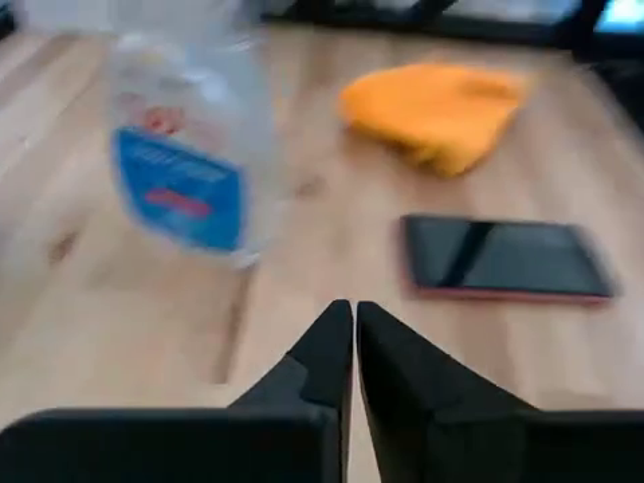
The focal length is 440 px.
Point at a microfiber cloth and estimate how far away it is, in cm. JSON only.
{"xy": [438, 108], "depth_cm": 40.5}
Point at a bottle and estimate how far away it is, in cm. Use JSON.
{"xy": [193, 134], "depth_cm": 23.6}
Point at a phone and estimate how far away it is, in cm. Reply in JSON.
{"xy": [523, 260], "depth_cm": 32.7}
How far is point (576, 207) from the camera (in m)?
0.38
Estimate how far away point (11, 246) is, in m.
0.31
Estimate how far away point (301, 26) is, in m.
0.60
